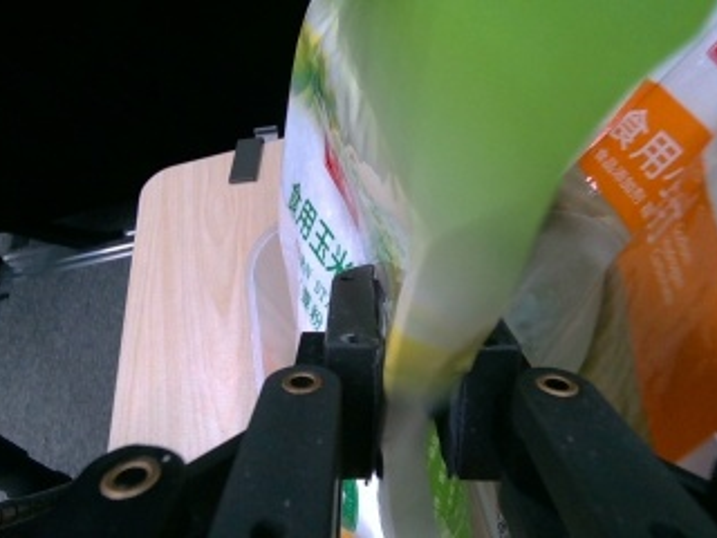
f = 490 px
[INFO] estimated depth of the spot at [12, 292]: 1.190 meters
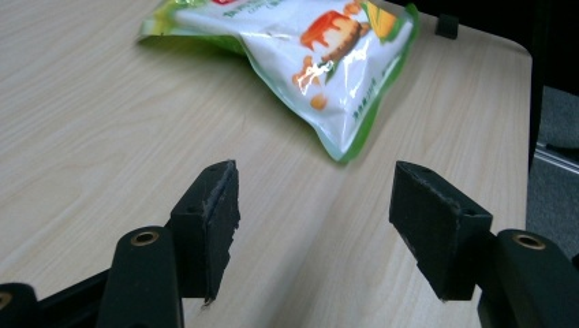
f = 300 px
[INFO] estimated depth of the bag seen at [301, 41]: 0.192 meters
